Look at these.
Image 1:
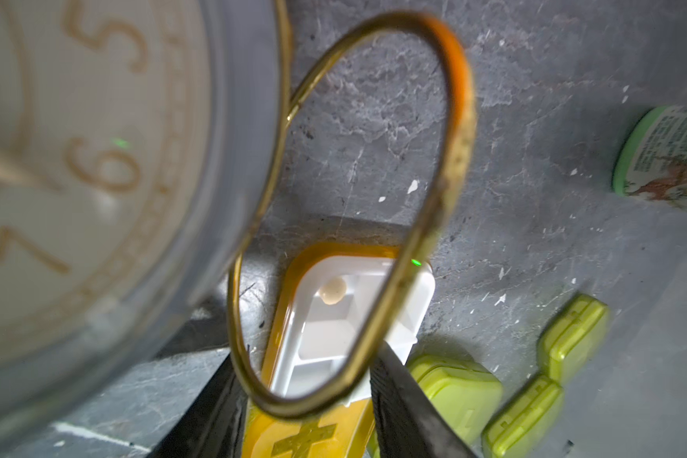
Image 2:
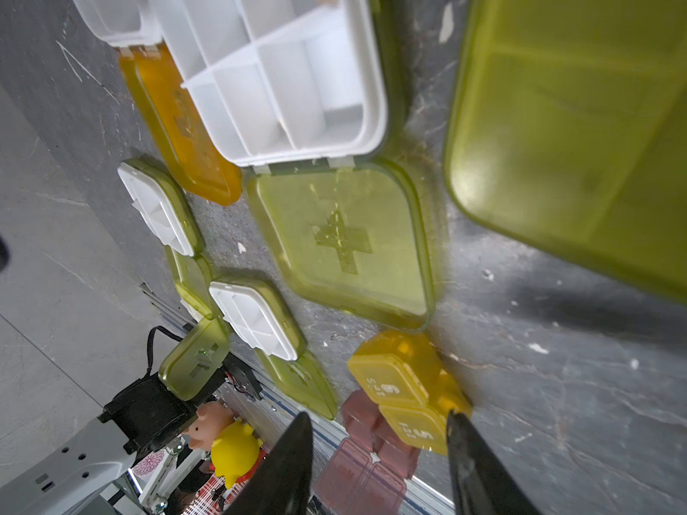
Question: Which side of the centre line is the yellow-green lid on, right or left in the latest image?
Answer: Left

